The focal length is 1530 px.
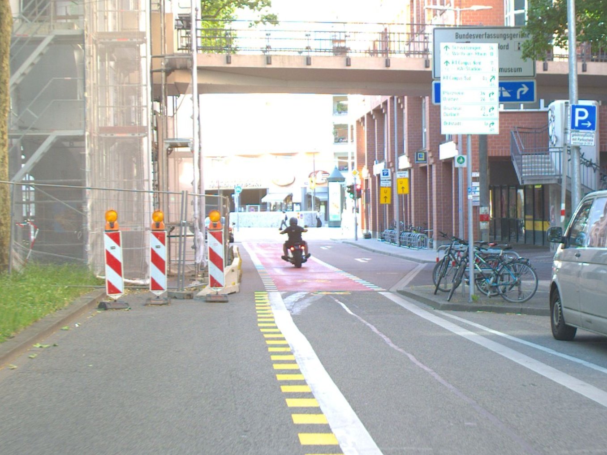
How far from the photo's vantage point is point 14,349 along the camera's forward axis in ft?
53.1

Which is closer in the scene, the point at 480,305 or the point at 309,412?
the point at 309,412

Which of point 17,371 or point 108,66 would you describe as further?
point 108,66

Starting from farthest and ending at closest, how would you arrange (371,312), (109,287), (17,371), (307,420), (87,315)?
(109,287), (371,312), (87,315), (17,371), (307,420)

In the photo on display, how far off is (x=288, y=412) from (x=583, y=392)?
2903 mm

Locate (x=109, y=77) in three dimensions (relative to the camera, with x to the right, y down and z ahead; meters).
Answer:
(-3.94, -3.03, 31.15)

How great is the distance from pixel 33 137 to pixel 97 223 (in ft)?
16.9

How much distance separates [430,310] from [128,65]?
47.6 ft

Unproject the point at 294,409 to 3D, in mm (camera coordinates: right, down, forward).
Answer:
(-69, 1448, 12275)

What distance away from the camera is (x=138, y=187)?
3183 centimetres

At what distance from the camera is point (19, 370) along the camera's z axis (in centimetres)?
1502

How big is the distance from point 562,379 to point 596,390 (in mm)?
897

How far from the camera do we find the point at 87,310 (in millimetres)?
22818

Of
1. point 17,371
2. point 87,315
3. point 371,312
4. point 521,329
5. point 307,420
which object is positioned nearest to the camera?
point 307,420

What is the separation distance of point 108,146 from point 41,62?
2.14 meters

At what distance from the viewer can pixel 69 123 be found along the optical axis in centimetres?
3749

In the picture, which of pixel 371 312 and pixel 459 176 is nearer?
pixel 371 312

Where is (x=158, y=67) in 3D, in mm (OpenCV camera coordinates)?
(-3066, -3360, 32501)

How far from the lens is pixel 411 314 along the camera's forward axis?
79.6 ft

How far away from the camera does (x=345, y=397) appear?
510 inches

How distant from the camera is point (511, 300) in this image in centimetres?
2596

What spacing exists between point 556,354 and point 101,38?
1617 cm

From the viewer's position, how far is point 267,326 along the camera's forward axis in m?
21.4
